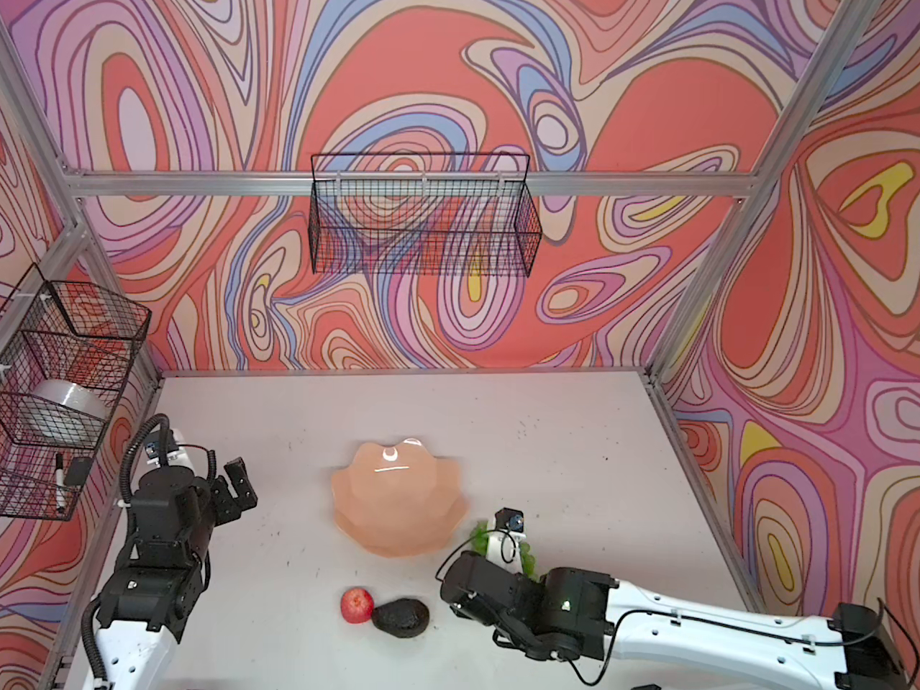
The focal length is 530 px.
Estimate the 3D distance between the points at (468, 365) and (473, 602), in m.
0.796
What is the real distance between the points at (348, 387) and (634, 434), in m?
0.648
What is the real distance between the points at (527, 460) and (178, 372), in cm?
83.5
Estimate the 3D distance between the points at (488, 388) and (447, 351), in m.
0.131
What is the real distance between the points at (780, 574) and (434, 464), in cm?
61.9
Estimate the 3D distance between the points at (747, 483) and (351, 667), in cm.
78.9
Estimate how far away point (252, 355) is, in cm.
124.0
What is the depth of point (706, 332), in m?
1.105
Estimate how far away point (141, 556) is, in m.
0.559
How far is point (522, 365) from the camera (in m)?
1.282
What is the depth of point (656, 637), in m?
0.478
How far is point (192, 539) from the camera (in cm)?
59.1
